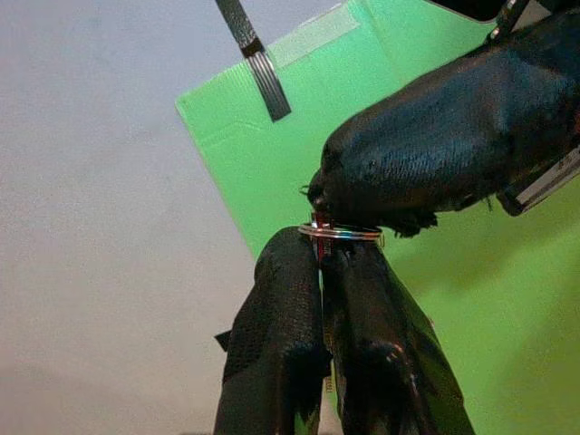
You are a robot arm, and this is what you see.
Q: Find the real distance, not the image one, between point (163, 87) and point (54, 43). A rough figure will do.
A: 4 inches
Q: Say how far point (540, 123) is from point (116, 152). A rough figure will do.
A: 13 inches
Q: How far away from the viewer does point (163, 87) sit? A rough figure will do.
A: 12 inches
Q: At what distance from the camera does point (116, 152) appear? A rough figure will do.
A: 13 inches
Q: Find the distance between point (91, 131) and point (483, 184). A rough figure will do.
A: 13 inches
Q: What's the z-distance of point (91, 131) from the camera? A rough figure will do.
A: 13 inches
Q: What distance is point (54, 43) from the camera at? A rough figure will do.
A: 12 inches
